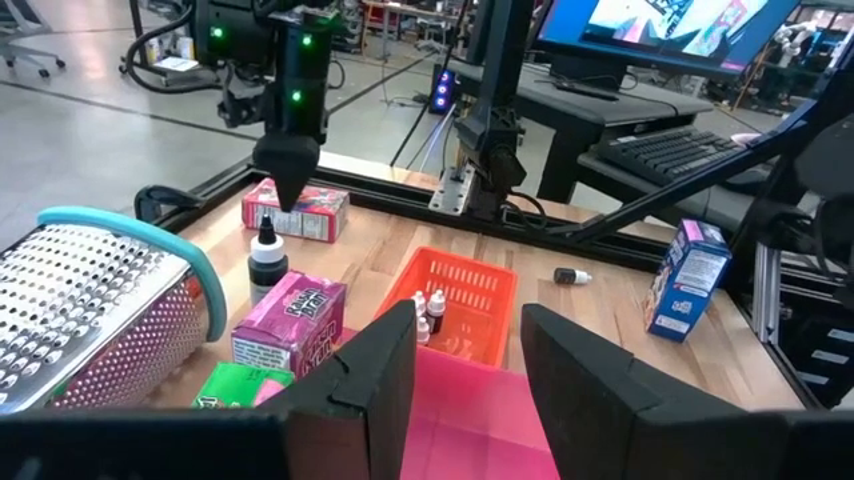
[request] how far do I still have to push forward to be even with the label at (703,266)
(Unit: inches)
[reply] about 12.5 inches
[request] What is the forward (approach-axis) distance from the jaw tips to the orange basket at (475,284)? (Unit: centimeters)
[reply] about 33.7 centimeters
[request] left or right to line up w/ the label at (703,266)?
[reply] right
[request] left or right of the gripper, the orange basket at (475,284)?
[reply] right
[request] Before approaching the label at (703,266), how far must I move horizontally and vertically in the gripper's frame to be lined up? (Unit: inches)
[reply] 10.8 inches right, then 4.7 inches down
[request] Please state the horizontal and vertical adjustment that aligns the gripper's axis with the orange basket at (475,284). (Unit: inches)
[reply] 1.5 inches right, then 5.9 inches down
